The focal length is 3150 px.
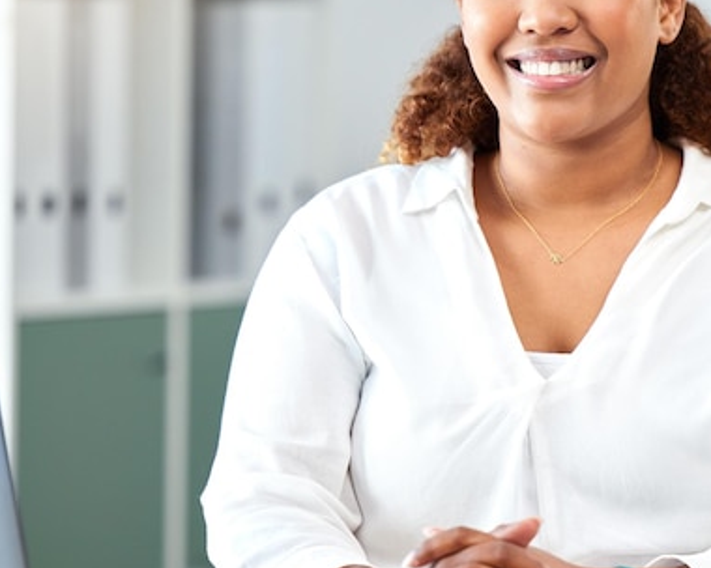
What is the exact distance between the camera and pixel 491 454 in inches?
106

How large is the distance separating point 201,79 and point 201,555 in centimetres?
90

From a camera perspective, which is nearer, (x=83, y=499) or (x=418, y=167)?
(x=418, y=167)

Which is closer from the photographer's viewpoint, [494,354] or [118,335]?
[494,354]

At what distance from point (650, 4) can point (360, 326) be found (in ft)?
1.32

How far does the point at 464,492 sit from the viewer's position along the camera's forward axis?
2.71 m

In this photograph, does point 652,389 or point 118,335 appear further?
point 118,335

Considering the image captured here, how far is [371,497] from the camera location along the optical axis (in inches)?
108

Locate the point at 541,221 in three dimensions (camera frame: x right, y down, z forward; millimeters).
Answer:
(173, -58, 2914)

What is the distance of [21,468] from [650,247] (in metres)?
2.72

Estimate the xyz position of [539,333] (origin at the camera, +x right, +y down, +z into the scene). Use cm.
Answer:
(16, 4, 277)

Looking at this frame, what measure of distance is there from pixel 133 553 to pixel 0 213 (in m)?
0.82

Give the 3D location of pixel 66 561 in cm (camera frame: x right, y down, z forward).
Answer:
(-51, 49, 552)

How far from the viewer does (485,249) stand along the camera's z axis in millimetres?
2842

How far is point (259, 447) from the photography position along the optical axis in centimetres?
270

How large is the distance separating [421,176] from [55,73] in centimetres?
249

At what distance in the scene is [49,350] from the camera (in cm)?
538

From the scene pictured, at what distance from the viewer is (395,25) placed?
6.45 m

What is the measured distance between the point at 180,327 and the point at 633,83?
9.75 ft

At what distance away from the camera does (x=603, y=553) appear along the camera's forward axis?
265cm

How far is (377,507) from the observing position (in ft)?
8.98
